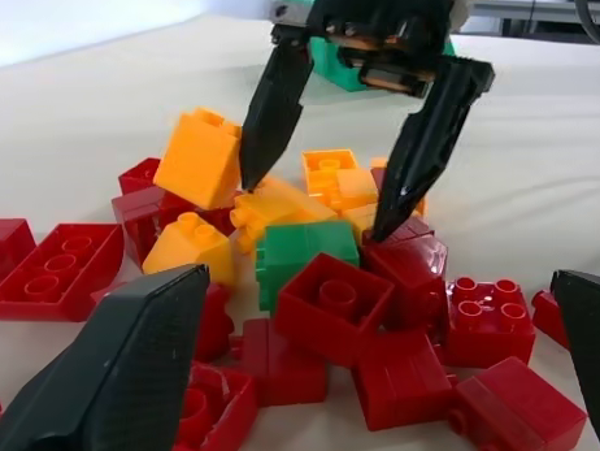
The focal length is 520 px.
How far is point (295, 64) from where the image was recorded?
0.238 meters

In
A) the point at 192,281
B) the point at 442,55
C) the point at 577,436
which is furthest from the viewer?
the point at 442,55

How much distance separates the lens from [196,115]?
0.794ft

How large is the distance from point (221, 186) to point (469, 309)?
4.73 inches

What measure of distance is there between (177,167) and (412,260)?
11.4 centimetres

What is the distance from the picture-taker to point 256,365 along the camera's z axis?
172mm

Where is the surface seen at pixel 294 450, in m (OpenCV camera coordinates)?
(-0.002, 0.073, 0.161)

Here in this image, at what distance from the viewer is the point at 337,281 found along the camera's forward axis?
0.579 feet

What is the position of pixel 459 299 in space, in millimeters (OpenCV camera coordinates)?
(62, 29, 195)

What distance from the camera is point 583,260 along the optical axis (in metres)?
0.248

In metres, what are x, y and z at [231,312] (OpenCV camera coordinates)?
(-0.029, 0.038, 0.221)

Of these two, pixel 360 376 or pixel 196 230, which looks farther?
pixel 196 230

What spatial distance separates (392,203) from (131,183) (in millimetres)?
162

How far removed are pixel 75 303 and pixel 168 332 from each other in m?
0.147

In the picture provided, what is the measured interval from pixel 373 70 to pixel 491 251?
0.110 metres

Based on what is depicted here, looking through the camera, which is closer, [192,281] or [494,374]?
[192,281]

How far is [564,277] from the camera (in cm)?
9.7

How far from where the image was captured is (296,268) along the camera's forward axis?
19.6 cm

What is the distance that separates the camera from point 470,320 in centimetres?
18.1

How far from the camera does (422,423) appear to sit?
16.6 centimetres

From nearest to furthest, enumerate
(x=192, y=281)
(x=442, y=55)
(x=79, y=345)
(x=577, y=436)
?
(x=79, y=345), (x=192, y=281), (x=577, y=436), (x=442, y=55)

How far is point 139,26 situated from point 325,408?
73.1cm

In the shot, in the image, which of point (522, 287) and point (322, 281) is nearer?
point (322, 281)
